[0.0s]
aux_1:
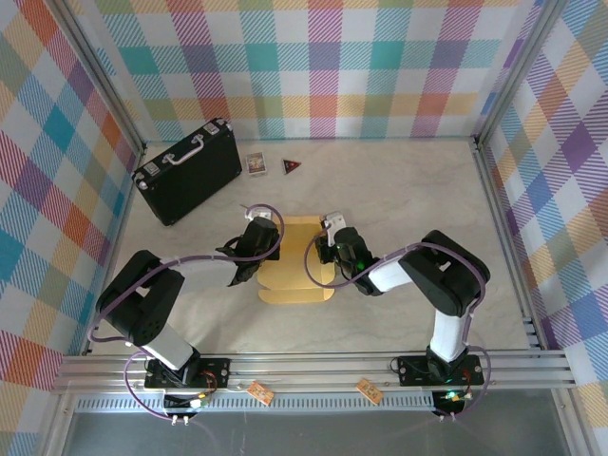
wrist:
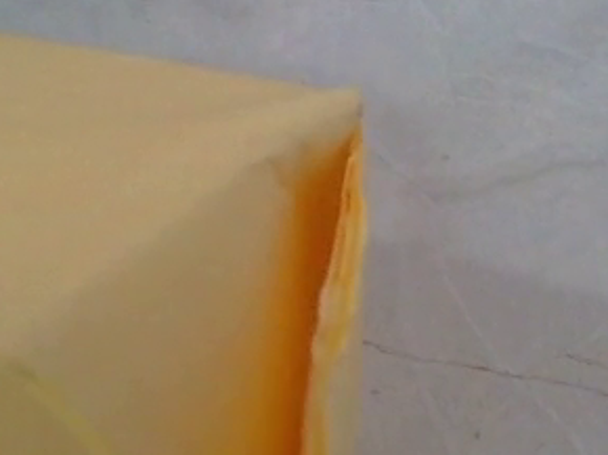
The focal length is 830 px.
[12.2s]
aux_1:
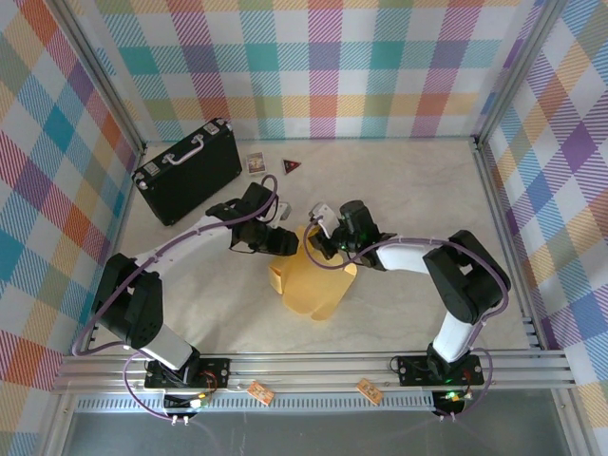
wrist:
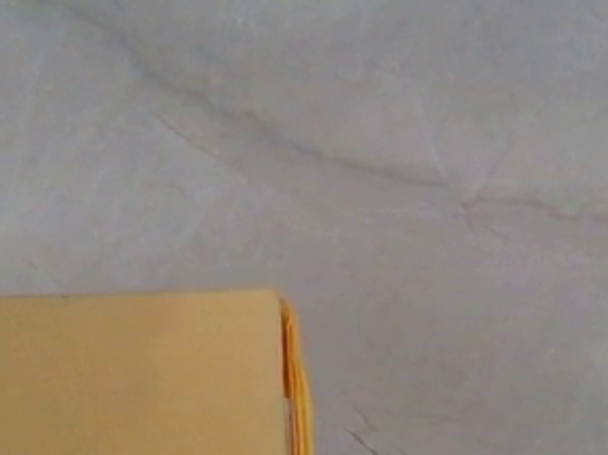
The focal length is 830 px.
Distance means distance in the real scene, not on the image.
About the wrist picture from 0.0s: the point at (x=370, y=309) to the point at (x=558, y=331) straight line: 4 centimeters.
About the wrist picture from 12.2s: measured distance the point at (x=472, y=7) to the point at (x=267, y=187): 9 centimeters.
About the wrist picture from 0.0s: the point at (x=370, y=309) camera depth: 17 centimeters.
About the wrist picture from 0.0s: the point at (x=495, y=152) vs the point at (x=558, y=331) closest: The point at (x=558, y=331).
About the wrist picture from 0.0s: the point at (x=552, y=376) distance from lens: 16 centimeters.
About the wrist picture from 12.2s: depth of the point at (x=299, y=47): 26 centimeters.
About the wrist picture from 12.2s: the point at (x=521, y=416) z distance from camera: 18 centimeters.
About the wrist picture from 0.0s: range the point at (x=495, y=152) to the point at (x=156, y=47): 11 centimeters.
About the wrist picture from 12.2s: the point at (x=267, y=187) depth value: 23 centimeters.
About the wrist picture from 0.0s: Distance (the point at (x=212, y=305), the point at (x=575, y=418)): 11 centimeters.
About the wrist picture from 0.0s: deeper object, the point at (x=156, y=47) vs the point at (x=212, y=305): The point at (x=156, y=47).
